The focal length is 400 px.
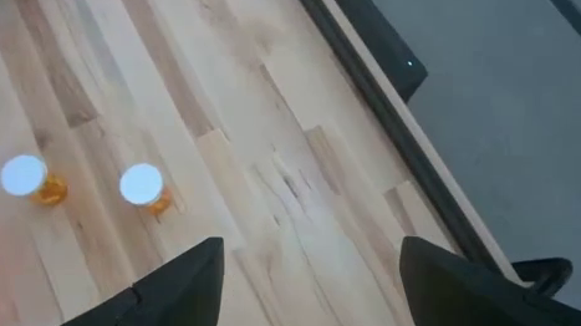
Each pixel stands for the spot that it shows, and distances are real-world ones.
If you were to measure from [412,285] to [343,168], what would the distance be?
420 millimetres

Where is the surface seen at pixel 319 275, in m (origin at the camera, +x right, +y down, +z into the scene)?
(0.033, 0.133, 0.471)

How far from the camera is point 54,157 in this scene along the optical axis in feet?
1.598

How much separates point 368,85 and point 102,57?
14.06 inches

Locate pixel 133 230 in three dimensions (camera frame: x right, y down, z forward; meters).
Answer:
(-0.186, 0.081, 0.468)

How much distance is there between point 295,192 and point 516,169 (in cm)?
126.1

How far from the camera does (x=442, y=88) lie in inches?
61.08

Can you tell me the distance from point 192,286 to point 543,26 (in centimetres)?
200.3

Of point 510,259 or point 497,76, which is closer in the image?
point 510,259

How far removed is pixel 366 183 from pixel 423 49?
4.122 feet

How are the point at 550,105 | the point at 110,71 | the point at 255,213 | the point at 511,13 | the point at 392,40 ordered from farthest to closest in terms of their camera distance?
the point at 511,13
the point at 550,105
the point at 392,40
the point at 110,71
the point at 255,213

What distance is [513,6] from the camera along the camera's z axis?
5.609ft

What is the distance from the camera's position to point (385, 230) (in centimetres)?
49.5

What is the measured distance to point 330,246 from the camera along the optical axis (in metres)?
0.483

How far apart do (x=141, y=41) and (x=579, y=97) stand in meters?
1.679

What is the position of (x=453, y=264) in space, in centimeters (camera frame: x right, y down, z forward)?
(3.5, 2.2, 8.6)

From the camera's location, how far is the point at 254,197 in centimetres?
49.4

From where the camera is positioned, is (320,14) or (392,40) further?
(392,40)

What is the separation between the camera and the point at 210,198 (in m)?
0.489

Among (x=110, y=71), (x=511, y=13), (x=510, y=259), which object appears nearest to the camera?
(x=110, y=71)

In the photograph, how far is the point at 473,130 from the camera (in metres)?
1.508

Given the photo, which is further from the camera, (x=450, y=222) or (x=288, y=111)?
(x=288, y=111)

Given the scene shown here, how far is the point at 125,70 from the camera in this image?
0.533 metres
